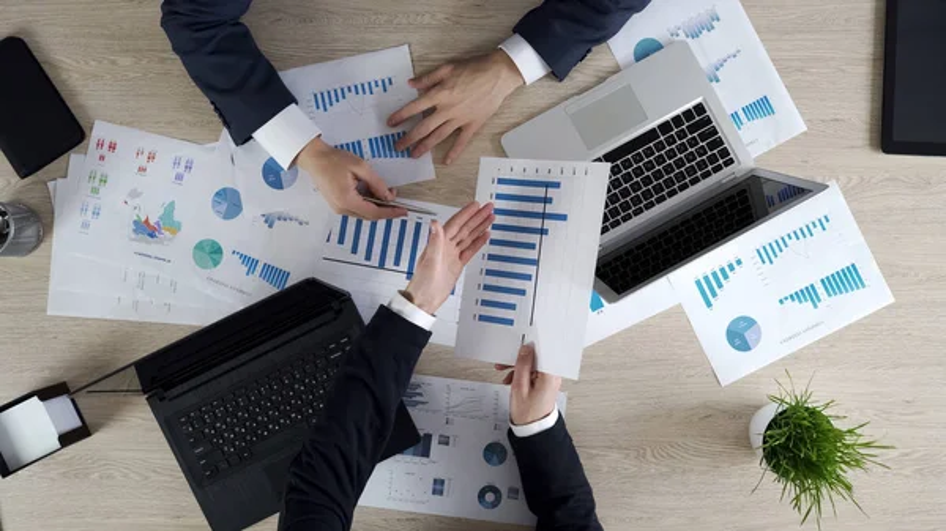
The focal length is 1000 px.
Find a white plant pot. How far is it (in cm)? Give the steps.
Pixel: (760, 426)
Edge pixels: (752, 448), (770, 404)
Size in pixels = √((770 - 752)² + (448 - 404)²) = 48 px
True size ≈ 7.0 cm
Distance from the camera = focal length · true size / size in pixels = 1000 · 7.0 / 48 = 145.8 cm
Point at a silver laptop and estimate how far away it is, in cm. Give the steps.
Pixel: (661, 167)
Edge pixels: (560, 104), (749, 227)
Size in pixels = √((749 - 560)² + (227 - 104)²) = 225 px
True size ≈ 32.8 cm
Distance from the camera = focal length · true size / size in pixels = 1000 · 32.8 / 225 = 145.8 cm
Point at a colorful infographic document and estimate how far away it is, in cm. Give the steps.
Pixel: (781, 287)
Edge pixels: (696, 331), (864, 241)
Size in pixels = √((864 - 696)² + (331 - 241)²) = 191 px
True size ≈ 28.7 cm
Distance from the camera = focal length · true size / size in pixels = 1000 · 28.7 / 191 = 150.3 cm
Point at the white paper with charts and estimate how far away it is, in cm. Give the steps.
Pixel: (535, 262)
Edge pixels: (511, 363), (552, 163)
Size in pixels = √((552 - 511)² + (363 - 163)²) = 204 px
True size ≈ 28.7 cm
Distance from the camera = focal length · true size / size in pixels = 1000 · 28.7 / 204 = 140.7 cm
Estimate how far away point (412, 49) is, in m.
1.523
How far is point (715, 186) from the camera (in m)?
1.454
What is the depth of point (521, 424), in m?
1.450
